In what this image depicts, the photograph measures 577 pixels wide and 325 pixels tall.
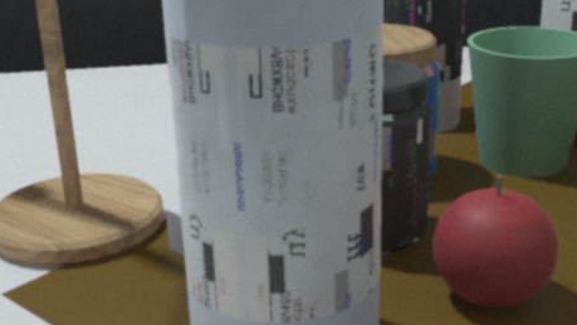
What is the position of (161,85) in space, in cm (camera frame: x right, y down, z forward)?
(-12.0, -7.3, 80.7)

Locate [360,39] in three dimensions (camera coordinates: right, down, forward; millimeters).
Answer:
(27, -46, 319)

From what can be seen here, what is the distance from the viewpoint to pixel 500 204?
0.41 meters

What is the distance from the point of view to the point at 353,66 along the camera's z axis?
32.0 centimetres

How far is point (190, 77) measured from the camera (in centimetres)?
32.3

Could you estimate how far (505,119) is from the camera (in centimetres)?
56.3

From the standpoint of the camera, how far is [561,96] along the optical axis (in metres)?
0.55

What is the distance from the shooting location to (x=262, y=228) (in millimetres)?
333

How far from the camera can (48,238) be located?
1.585 feet

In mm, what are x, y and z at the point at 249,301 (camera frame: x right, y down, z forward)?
(-16, 57, 347)

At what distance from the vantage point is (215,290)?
0.35 metres

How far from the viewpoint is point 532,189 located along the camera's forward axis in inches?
22.03
